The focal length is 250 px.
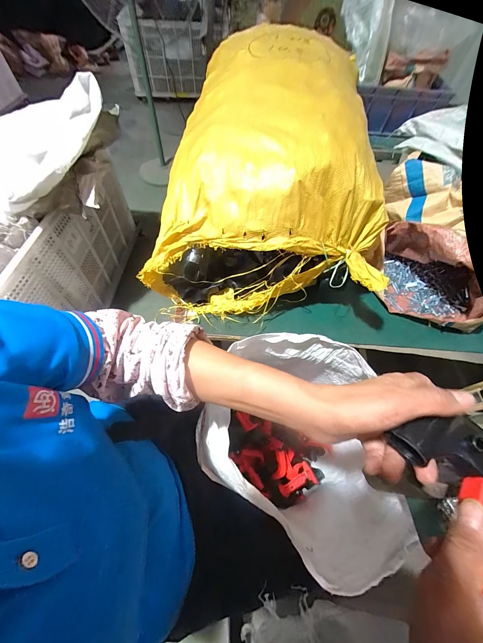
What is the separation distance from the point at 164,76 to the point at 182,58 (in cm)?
9.6

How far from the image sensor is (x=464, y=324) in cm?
44.6

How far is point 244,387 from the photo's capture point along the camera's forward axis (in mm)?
231

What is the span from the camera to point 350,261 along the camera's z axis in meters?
0.411

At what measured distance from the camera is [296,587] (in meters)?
0.409

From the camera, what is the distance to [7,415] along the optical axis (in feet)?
0.580

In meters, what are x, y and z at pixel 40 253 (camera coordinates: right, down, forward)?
(-0.561, -0.191, 0.705)

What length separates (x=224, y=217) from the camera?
1.300ft

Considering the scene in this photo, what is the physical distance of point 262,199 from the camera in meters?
0.371

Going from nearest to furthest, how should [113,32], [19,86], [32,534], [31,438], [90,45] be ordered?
[32,534]
[31,438]
[113,32]
[90,45]
[19,86]

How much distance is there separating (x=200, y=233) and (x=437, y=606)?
451 mm

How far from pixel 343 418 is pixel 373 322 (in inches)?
14.50

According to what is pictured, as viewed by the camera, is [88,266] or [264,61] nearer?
[264,61]

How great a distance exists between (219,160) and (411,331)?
45.3 cm

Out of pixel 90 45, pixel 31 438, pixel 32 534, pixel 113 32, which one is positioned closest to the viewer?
pixel 32 534

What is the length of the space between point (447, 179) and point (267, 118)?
12.68 inches

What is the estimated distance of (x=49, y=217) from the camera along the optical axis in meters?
0.678

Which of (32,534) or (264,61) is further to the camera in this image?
(264,61)

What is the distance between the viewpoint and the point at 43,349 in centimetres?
20.1

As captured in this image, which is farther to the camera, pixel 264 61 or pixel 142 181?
pixel 142 181

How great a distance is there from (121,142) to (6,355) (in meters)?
1.190

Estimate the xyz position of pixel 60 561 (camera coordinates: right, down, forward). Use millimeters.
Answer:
(-118, 157, 164)

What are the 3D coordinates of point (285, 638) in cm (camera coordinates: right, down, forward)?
(5.8, 42.1, 33.4)
